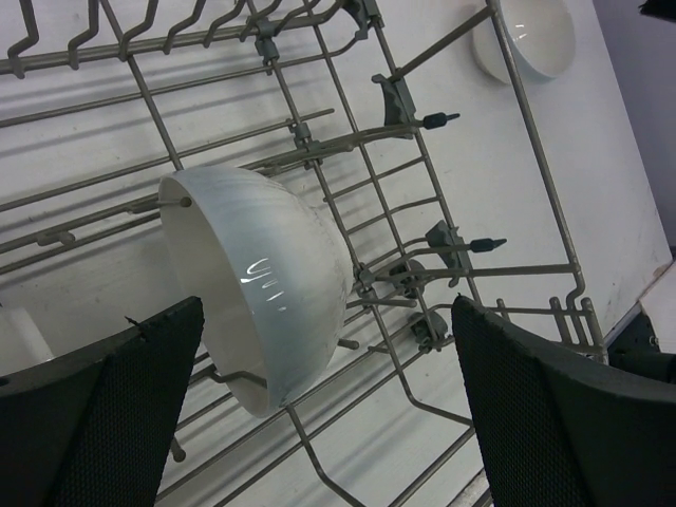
Q1. So which is further, the point at (476,463) or the small white bowl at (259,286)?
A1. The point at (476,463)

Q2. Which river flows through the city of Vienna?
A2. The Danube

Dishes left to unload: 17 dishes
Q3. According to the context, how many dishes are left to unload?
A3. 17 dishes

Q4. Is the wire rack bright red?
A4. No

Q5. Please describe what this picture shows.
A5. A white bowl rests on its side in a grey wire dish rack, with another pale bowl on the white surface beyond and dark gripper fingers at the lower edge.

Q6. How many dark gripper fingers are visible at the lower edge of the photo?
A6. Two

Q7. Identify the one closer to the camera: the point at (221,47) or the point at (559,432).
A7. The point at (559,432)

Q8. distance from camera to the point at (449,168)? I need it in cm.
A8. About 41.2 cm

